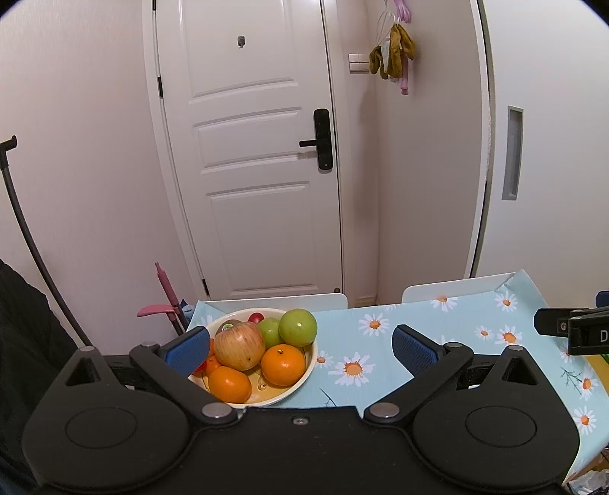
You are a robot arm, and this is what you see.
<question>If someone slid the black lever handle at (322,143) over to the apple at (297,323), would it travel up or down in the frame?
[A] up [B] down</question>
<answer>[B] down</answer>
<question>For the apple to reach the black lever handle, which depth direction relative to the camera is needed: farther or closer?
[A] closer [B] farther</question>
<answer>[B] farther</answer>
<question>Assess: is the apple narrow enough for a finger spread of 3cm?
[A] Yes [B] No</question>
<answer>[B] No</answer>
